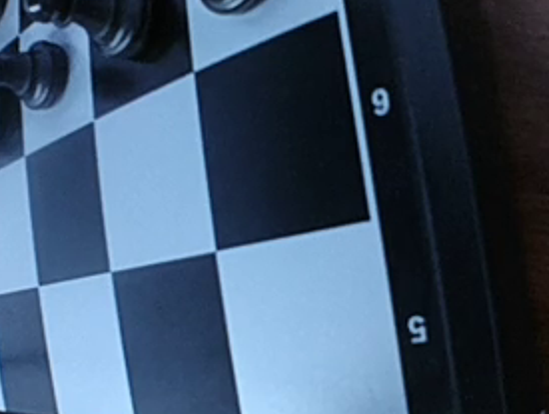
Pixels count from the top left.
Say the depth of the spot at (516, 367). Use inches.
3.4 in
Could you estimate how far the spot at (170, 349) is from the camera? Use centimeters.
12.2 cm
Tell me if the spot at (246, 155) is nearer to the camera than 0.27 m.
yes
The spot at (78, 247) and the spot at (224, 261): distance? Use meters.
0.045 m
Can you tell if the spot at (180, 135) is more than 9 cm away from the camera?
yes
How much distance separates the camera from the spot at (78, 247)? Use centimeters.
14.2 cm
